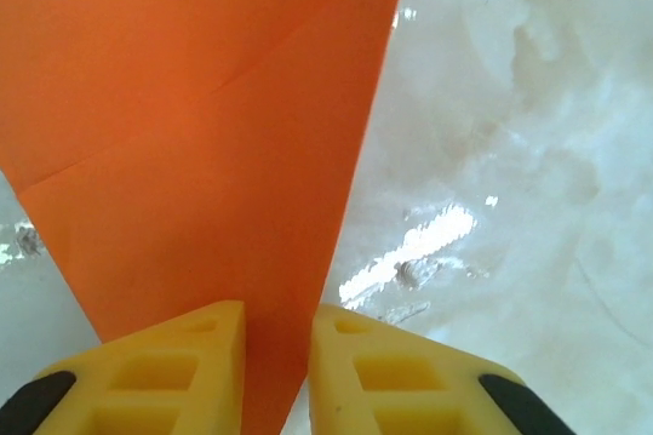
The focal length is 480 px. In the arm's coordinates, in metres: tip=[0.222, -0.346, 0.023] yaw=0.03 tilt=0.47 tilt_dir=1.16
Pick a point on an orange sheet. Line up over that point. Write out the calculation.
Orange sheet: pixel (155, 32)
Spot straight below the gripper: (271, 314)
Offset right in the image ≈ -0.023 m
Offset up in the image ≈ 0.059 m
Image right, in the arm's axes = (cos(yaw), sin(yaw)) = (cos(0.03), sin(0.03)) = (1.000, 0.030)
Image up, in the arm's axes = (-sin(yaw), cos(yaw)) = (-0.030, 1.000)
Move = offset right × image right + offset up × image up = -0.023 × (1.000, 0.030) + 0.059 × (-0.030, 1.000) = (-0.025, 0.058) m
New position = tip + move = (0.222, -0.346) + (-0.025, 0.058) = (0.197, -0.288) m
Length of the move = √((-0.025)² + 0.058²) = 0.063 m
Lined up already (within 0.02 m)? 0.063 ≥ 0.02, so no
